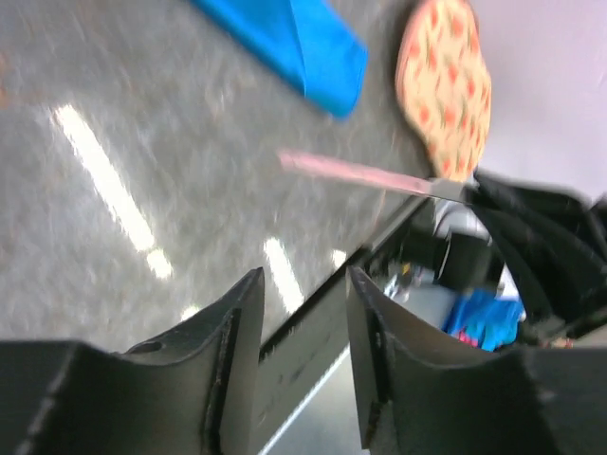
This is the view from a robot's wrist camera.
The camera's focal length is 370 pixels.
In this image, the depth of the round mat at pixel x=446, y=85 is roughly 48.5cm.
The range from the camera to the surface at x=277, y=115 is 34.6cm.
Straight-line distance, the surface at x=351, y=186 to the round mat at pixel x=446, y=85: 18.8cm.
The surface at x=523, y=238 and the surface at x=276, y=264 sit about 22.9cm from each other.
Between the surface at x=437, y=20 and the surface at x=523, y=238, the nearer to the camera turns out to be the surface at x=523, y=238.
